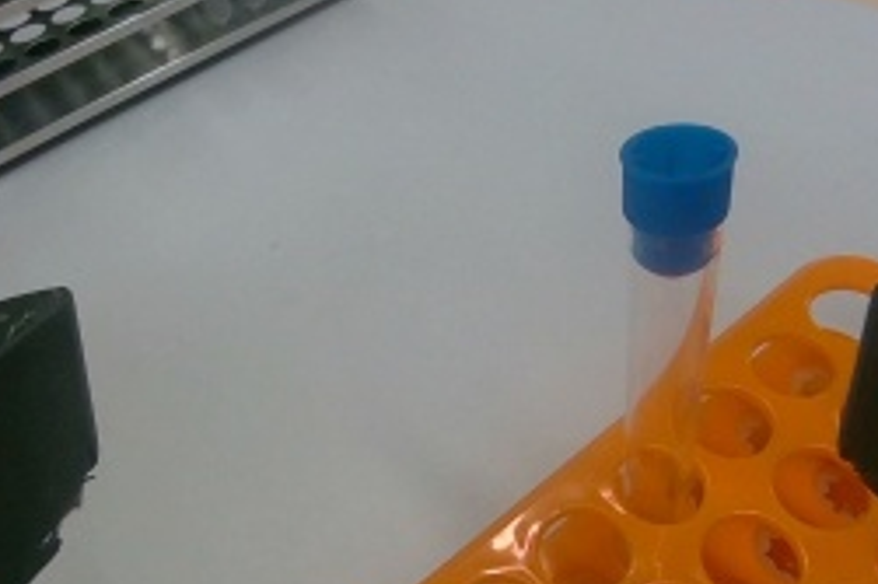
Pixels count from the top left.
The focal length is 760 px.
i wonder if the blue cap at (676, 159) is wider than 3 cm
Nope
